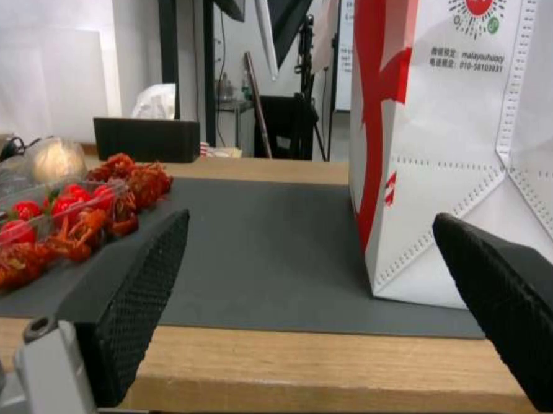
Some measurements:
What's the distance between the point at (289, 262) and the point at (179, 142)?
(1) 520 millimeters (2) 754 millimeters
1
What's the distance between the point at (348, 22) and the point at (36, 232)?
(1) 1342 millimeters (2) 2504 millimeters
2
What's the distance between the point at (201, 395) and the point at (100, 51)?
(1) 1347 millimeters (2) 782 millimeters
2
